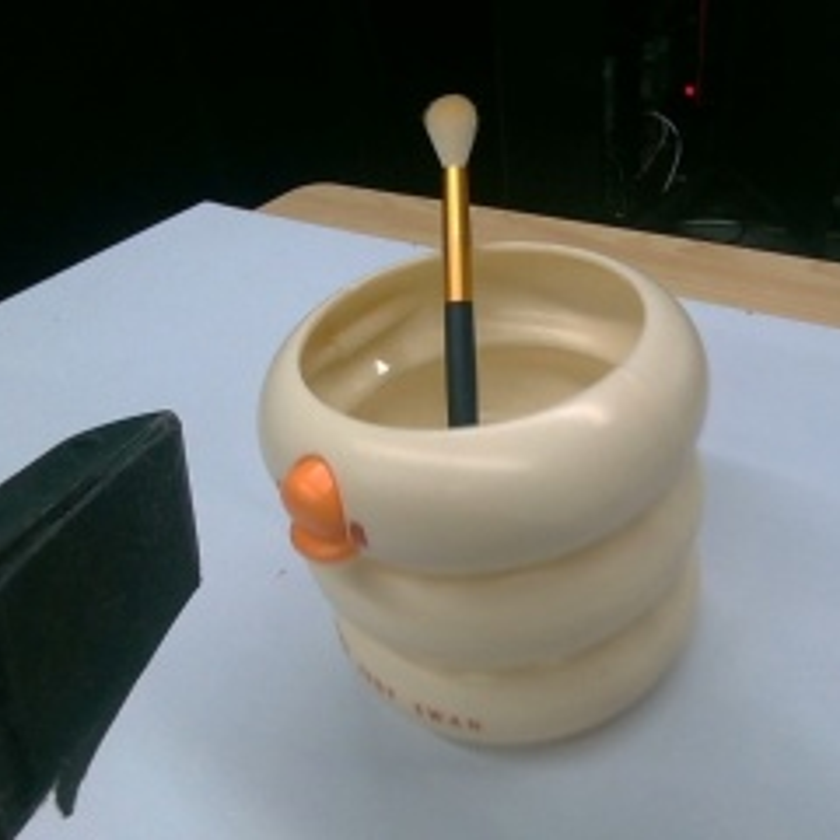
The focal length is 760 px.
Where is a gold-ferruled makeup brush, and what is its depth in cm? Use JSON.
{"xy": [449, 117], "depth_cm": 19.7}
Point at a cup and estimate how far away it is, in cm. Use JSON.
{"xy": [495, 533], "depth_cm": 13.8}
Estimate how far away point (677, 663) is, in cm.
20.7
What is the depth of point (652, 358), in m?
0.149
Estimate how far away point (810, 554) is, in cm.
23.1
